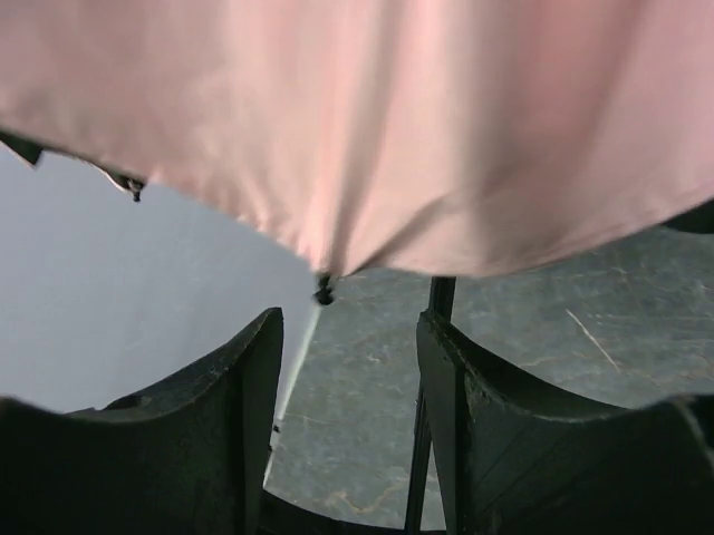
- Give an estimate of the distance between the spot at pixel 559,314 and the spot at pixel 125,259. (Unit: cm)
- 49.5 centimetres
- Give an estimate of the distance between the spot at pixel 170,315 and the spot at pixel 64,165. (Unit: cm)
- 21.8 centimetres
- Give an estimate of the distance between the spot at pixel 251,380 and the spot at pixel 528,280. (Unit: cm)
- 39.5 centimetres
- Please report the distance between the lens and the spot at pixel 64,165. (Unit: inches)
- 18.8 inches
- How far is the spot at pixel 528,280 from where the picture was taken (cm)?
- 44.4 centimetres
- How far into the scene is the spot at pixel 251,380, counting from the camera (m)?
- 0.105 metres
